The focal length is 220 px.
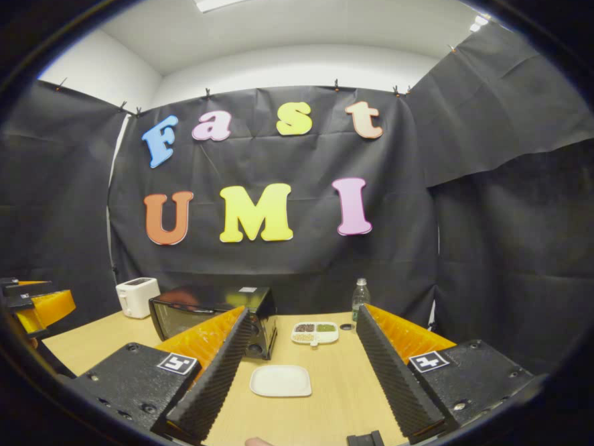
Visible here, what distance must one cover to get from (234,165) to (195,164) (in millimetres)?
225

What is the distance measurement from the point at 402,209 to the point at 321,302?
2.075ft

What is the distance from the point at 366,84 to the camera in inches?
42.21

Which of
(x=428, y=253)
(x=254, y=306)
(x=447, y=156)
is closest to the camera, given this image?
(x=254, y=306)

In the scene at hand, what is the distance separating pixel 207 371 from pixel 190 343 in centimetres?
3.0

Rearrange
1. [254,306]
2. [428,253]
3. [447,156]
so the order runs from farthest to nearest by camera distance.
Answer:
[428,253], [447,156], [254,306]

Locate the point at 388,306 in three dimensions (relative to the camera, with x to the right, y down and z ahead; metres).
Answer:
(0.436, 0.452, 0.894)

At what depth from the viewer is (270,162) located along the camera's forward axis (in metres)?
1.03

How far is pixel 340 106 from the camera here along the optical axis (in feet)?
3.46

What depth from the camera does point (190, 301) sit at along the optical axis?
1.691ft

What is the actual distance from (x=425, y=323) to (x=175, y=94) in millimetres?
2197

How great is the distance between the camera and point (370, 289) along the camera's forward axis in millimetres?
919

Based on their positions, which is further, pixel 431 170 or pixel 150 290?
pixel 431 170

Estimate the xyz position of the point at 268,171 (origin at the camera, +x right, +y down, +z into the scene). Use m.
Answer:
(-0.143, -0.289, 1.028)

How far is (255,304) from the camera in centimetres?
51.9

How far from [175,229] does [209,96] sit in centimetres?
93.5

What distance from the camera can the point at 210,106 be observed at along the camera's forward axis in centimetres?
104.3

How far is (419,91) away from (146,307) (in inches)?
74.43

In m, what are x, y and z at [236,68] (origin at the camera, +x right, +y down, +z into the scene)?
(-0.442, -1.251, 1.106)

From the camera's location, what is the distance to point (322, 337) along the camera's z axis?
59.6cm

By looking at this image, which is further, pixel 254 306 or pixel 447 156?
pixel 447 156

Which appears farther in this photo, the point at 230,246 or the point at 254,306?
the point at 230,246

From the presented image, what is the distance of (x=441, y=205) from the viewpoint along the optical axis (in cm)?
85.3
